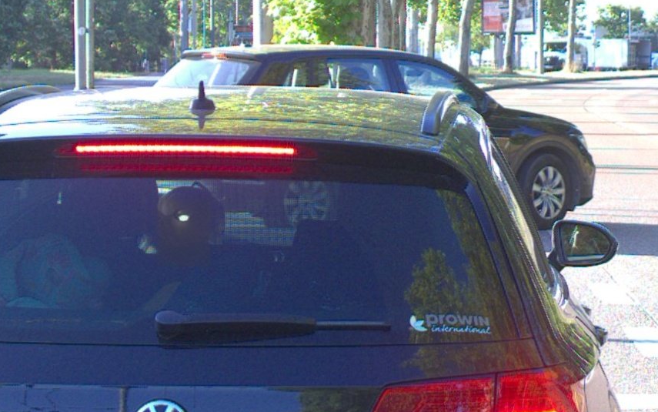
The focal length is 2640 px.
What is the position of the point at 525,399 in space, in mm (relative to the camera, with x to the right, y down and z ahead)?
(361, 354, 4869)

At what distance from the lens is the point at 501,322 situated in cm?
503

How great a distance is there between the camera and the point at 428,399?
189 inches

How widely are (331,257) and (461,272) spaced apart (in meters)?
0.29

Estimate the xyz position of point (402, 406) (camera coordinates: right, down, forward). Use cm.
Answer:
(13, 36, 477)

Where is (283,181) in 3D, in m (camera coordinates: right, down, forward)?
(-0.09, -0.05, 5.10)

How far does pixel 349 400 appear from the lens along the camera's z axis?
4.80m

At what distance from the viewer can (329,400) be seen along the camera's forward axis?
480cm

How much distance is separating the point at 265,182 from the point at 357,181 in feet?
0.73

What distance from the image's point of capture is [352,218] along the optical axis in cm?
488

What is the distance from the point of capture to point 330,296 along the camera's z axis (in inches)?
191

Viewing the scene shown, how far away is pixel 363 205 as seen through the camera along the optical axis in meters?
5.03

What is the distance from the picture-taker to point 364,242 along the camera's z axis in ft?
16.2

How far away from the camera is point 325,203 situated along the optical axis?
491 centimetres
